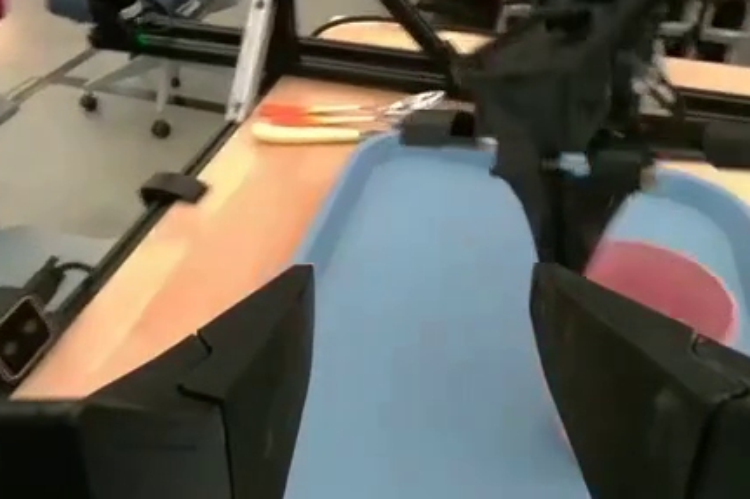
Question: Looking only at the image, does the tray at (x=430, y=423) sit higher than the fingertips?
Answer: No.

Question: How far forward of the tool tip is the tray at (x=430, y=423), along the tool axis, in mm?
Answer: Around 176 mm forward.

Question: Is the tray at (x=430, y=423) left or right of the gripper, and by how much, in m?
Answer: From here, 0.029 m to the right.

